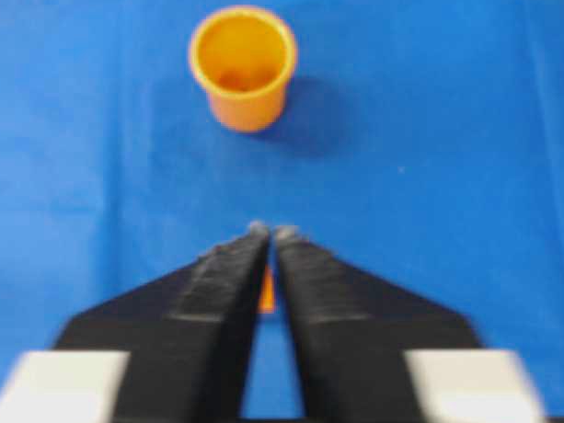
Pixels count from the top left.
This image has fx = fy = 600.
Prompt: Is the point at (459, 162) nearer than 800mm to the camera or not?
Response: yep

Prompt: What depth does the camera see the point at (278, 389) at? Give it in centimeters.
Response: Estimated at 35.1cm.

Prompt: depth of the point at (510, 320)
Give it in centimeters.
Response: That's 36.8cm.

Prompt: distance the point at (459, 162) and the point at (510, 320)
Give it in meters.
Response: Around 0.107m, point to point.

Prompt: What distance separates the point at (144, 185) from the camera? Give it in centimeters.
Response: Maybe 38.6cm.

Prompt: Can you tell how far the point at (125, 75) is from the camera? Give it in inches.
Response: Close to 16.2in.

